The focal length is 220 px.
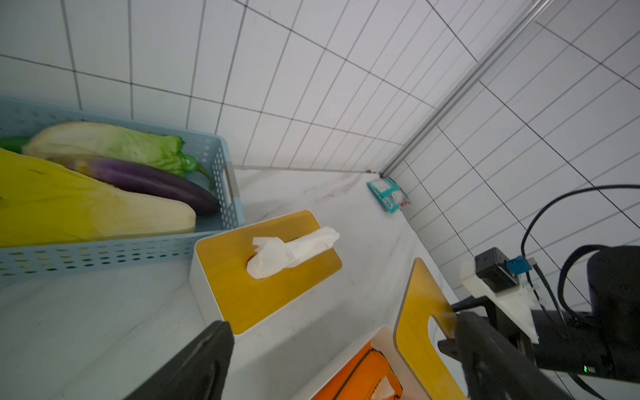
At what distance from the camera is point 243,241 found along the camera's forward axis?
33.4 centimetres

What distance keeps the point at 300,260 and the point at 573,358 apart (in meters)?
0.317

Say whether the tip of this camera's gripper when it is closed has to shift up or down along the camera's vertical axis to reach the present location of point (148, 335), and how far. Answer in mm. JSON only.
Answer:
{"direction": "down", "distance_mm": 113}

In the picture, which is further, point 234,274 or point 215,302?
point 234,274

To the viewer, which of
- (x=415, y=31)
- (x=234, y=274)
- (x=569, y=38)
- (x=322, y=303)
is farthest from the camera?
(x=569, y=38)

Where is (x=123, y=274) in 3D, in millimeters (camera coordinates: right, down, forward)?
(-289, 96, 312)

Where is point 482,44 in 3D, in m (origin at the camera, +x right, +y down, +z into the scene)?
(0.435, -0.423, 0.649)

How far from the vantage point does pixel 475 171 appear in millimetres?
715

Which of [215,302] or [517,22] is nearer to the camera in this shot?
[215,302]

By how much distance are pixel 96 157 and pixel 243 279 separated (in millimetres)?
245

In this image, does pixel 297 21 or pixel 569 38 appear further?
pixel 569 38

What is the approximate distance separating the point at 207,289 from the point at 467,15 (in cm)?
75.9

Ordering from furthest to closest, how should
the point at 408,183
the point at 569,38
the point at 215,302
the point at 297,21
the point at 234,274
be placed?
the point at 408,183 → the point at 569,38 → the point at 297,21 → the point at 234,274 → the point at 215,302

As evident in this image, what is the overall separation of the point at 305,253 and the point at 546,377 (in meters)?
0.281

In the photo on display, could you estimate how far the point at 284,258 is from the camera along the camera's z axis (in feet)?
0.982

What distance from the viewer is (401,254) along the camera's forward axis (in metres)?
0.696

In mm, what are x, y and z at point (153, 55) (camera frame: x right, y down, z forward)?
(-259, -199, 327)

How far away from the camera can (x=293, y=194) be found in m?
0.588

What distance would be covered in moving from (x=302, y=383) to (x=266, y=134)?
0.472m

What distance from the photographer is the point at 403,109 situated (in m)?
0.721

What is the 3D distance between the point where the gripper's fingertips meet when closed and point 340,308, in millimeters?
404

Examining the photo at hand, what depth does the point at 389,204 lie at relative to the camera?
2.555 feet

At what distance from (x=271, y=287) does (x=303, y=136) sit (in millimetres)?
403

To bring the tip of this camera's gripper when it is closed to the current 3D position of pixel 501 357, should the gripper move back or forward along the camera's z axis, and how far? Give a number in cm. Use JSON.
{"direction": "back", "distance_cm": 2.9}

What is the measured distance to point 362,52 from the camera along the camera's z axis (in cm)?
49.9

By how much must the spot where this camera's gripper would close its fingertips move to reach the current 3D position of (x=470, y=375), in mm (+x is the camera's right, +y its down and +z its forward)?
(50, 9, -14)

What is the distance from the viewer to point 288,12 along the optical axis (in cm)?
37.2
